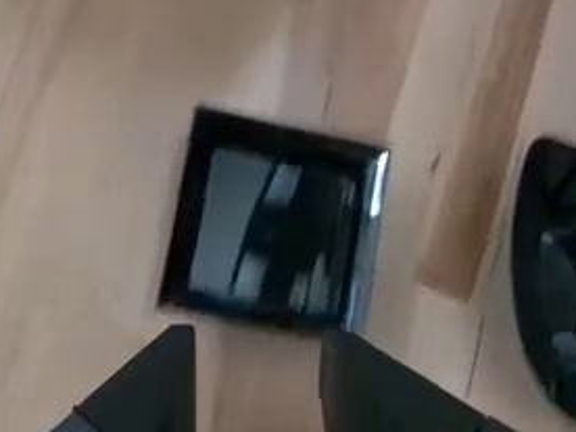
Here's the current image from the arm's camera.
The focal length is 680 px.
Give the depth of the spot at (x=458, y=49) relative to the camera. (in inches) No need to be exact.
10 inches.
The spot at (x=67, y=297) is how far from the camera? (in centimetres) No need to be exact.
20 centimetres.
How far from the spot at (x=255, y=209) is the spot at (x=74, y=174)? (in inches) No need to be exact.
2 inches.
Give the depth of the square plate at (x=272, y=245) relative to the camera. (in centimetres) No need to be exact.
21 centimetres.
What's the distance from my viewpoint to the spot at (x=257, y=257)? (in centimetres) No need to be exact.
21 centimetres.
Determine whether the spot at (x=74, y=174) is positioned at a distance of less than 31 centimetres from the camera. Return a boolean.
True
